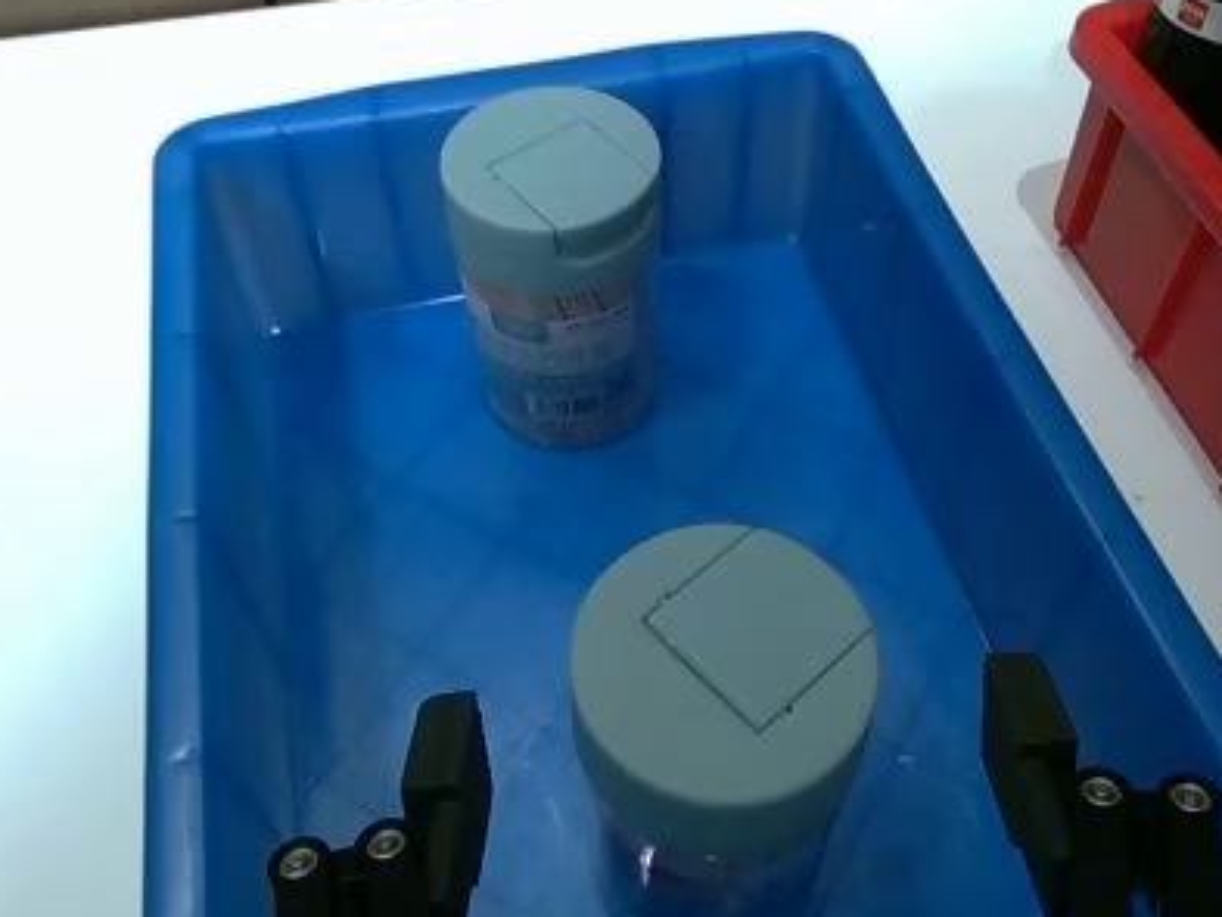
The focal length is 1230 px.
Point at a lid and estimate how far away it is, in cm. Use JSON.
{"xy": [722, 641], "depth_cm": 19.0}
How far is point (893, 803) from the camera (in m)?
0.26
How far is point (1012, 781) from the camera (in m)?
0.16
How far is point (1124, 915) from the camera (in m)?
0.14
